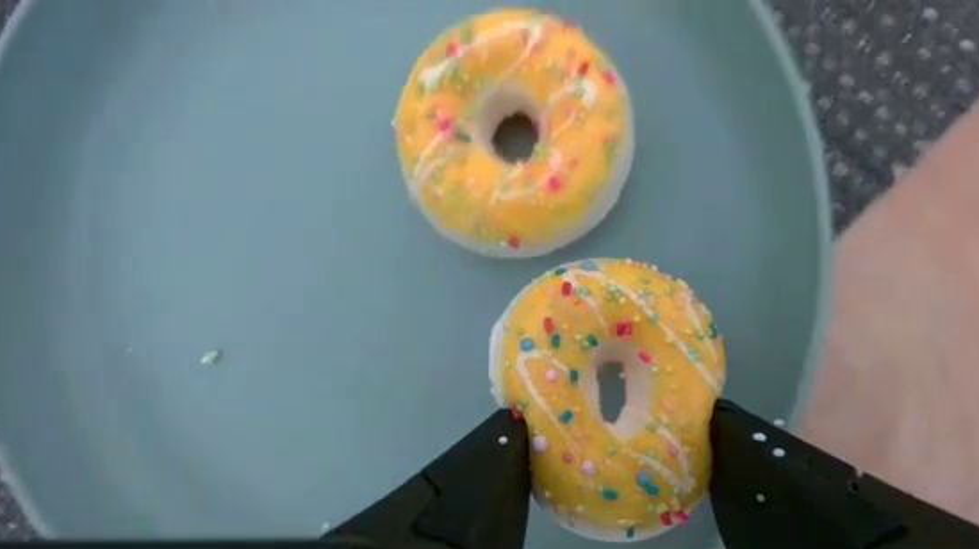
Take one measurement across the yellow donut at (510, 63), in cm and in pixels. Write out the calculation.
Physical size ~ 4.6 cm
Edges: (396, 132), (632, 132)
Size in pixels = 632 - 396 = 236 px
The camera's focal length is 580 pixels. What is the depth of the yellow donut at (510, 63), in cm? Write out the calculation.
Depth = focal length * physical size / size in pixels = 580 * 4.6 / 236 = 11.3 cm
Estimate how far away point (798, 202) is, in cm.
10.9
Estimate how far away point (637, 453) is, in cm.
9.3
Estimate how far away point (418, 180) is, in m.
0.112
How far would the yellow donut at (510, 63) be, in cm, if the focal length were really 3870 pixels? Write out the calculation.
Depth = focal length * physical size / size in pixels = 3870 * 4.6 / 236 = 75.4 cm
